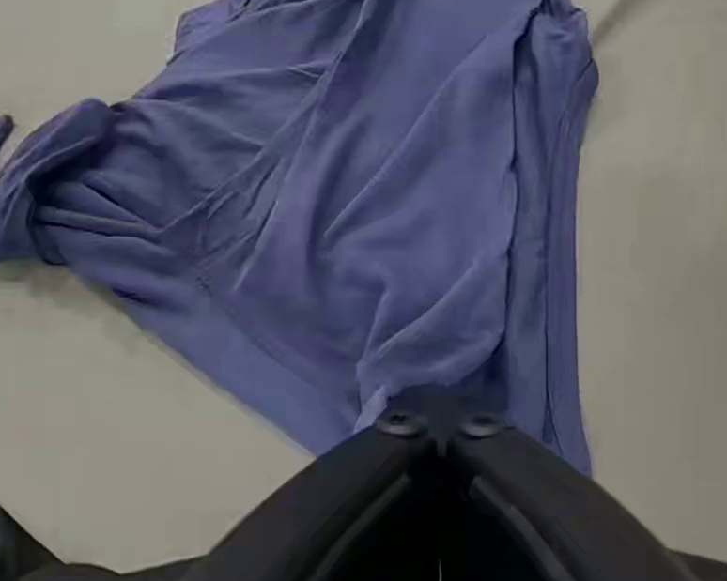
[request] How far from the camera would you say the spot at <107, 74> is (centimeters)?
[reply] 39.8
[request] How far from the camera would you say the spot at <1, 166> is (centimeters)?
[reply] 38.7
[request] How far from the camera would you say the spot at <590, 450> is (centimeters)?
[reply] 19.6
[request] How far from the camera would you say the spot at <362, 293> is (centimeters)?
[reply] 24.3
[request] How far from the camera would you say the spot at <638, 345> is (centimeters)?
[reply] 20.3
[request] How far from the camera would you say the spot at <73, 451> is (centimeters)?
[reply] 25.7
